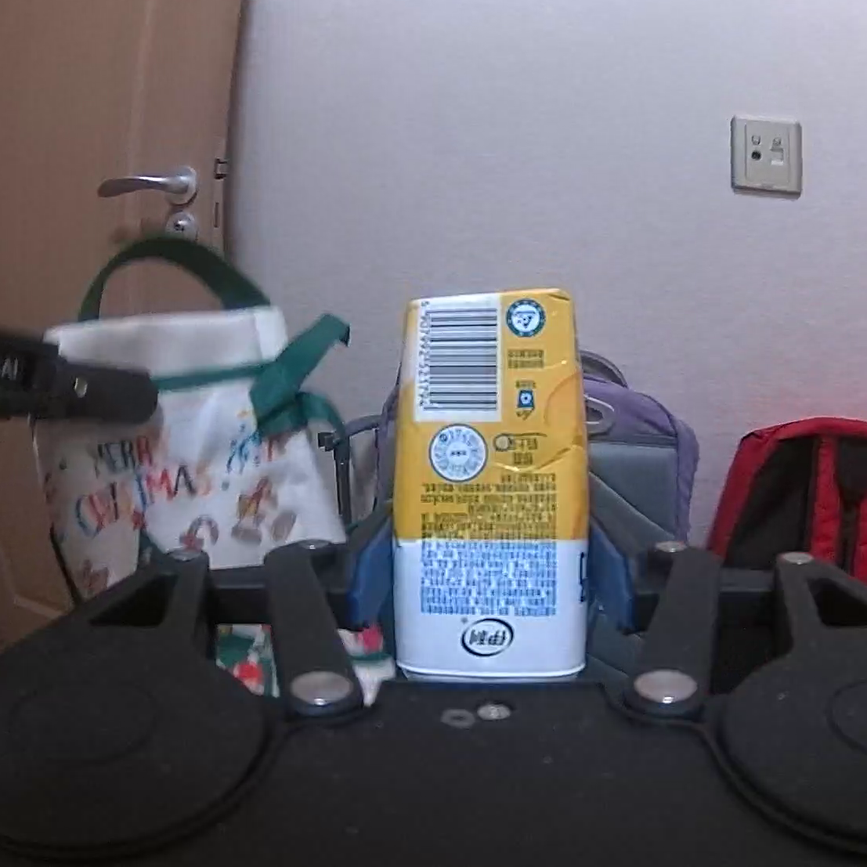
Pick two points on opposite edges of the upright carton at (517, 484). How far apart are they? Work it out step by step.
True span ≈ 3.9 cm
Endpoints: (394, 484), (587, 484)
Apparent span = 587 − 394 = 193 px
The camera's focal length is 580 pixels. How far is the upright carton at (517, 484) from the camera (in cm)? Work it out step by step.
Depth = focal length × true span ÷ apparent span = 580 × 3.9 ÷ 193 = 11.7 cm
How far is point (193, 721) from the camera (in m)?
0.046
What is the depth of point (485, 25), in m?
0.615
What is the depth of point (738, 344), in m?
0.613
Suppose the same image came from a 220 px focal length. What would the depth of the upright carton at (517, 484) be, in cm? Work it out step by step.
Depth = focal length × true span ÷ apparent span = 220 × 3.9 ÷ 193 = 4.4 cm
